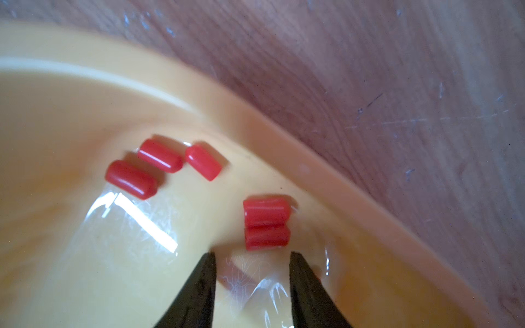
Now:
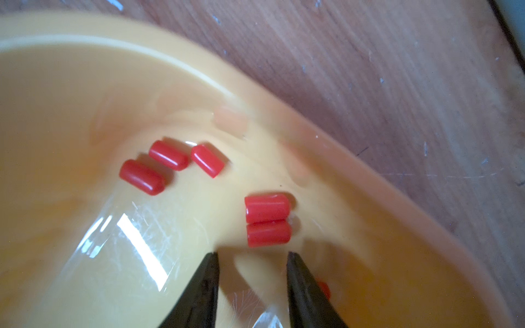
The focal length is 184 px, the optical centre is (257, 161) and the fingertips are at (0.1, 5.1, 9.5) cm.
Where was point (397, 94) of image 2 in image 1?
[415, 28]
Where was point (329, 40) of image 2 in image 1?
out of view
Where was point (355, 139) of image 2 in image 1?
[368, 85]
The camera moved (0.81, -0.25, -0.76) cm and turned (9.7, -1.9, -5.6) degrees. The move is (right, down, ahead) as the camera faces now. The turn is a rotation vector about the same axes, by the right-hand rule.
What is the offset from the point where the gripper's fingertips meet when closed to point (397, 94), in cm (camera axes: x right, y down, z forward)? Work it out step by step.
Same point in image 1: (415, 28)
Lens distortion: small
With the camera's turn undone = (415, 28) rotated by (-9.7, 1.9, 5.6) degrees = (421, 82)
Disparity in x = 421 - 397 = 24 px
Pixels from centre = 421 - 257 = 164 px
Depth = (focal length · move right - pixels from centre · move ahead) / disparity = (184 · 0.81 - 164 · (-0.76)) / 24 = (149.04 - (-124.64)) / 24 = 273.68 / 24 = 11.4 cm
Right of the camera ≈ 8.7 cm
Down from the camera ≈ -3.9 cm
Offset = (right, down, depth) - fingertips = (8.7, -3.9, 11.4) - (0.1, 5.1, 9.5) = (8.6, -9.0, 1.9) cm
Between the fingers? no
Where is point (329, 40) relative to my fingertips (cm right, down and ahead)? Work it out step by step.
Same point in image 1: out of view, so can't triangulate
Depth ≈ 11.0 cm
Right of the camera ≈ 4.3 cm
Down from the camera ≈ -6.7 cm
Offset = (right, down, depth) - fingertips = (4.3, -6.7, 11.0) - (0.1, 5.1, 9.5) = (4.2, -11.8, 1.5) cm
Between the fingers? no
